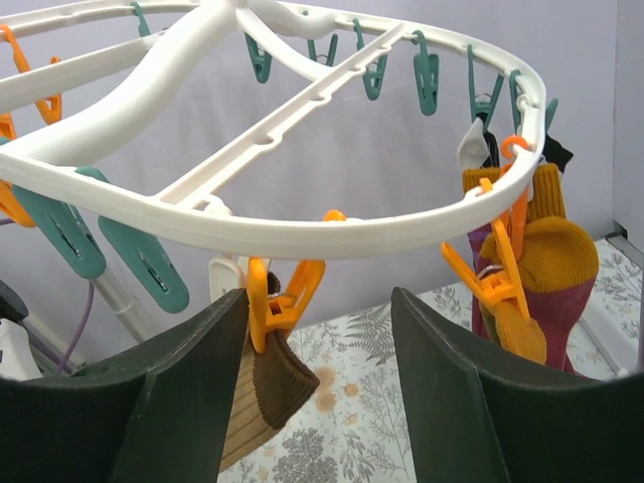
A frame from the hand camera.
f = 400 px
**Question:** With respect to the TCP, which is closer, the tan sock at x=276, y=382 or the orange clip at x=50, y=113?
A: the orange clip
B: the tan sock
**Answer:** B: the tan sock

